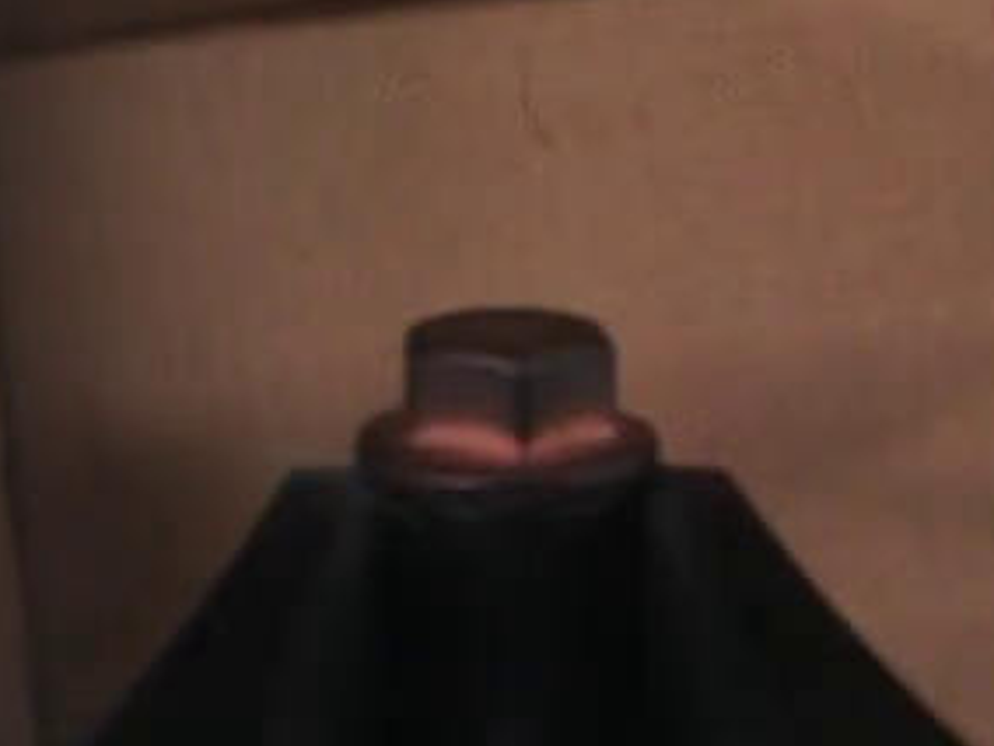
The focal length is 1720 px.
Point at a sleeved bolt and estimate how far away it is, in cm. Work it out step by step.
Pixel: (509, 744)
Endpoints: (393, 681), (638, 681)
Apparent size = 638 - 393 = 245 px
Physical size ≈ 1.5 cm
Depth = focal length * physical size / apparent size = 1720 * 1.5 / 245 = 10.5 cm
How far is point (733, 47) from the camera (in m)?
0.18
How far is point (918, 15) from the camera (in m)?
0.18
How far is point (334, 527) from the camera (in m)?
0.10
